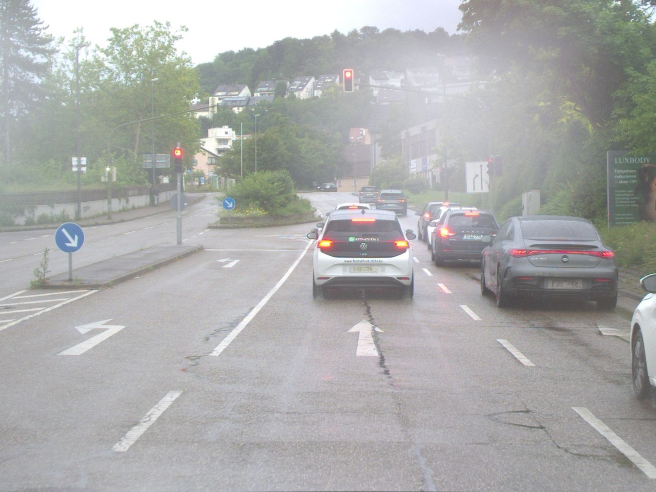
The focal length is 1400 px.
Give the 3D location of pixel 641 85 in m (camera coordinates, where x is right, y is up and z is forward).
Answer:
(8.18, 4.17, 36.54)

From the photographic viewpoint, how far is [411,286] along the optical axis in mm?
23664

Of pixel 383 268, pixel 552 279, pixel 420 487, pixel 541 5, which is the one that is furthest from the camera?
pixel 541 5

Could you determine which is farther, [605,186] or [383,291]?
[605,186]

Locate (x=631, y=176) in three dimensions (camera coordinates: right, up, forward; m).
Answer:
(7.45, 1.70, 34.44)

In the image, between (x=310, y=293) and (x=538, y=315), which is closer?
(x=538, y=315)

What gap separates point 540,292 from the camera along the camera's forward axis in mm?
21888

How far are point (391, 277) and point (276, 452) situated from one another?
1458 cm

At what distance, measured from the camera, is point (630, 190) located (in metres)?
34.4

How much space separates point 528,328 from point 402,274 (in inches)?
193

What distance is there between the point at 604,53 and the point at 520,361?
920 inches

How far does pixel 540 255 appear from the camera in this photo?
2186 centimetres

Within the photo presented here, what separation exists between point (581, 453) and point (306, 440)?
6.13 feet

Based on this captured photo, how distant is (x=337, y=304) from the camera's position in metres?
23.5

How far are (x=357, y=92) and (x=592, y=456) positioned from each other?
50429 mm

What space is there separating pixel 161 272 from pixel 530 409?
72.4ft

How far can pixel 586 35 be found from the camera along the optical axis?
36.9 meters

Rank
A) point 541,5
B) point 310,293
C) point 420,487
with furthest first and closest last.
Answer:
point 541,5, point 310,293, point 420,487

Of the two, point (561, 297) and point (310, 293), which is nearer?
point (561, 297)

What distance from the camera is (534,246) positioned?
21980 mm

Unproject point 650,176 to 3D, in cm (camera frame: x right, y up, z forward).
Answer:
(792, 170, 3444)

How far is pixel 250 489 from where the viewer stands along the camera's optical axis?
7991 mm

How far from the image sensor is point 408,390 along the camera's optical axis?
40.9 feet
